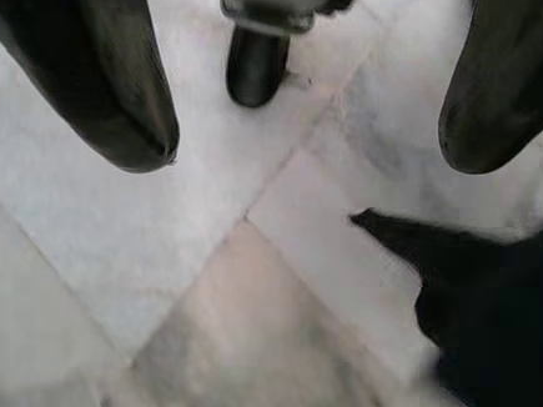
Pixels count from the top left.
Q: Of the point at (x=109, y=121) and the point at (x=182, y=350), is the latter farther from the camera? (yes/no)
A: Yes
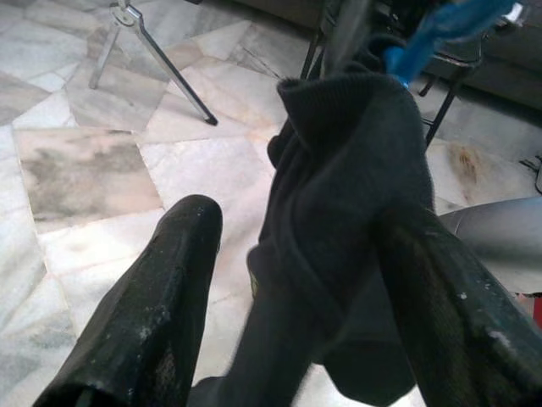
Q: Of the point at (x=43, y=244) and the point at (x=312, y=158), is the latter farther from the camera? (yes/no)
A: No
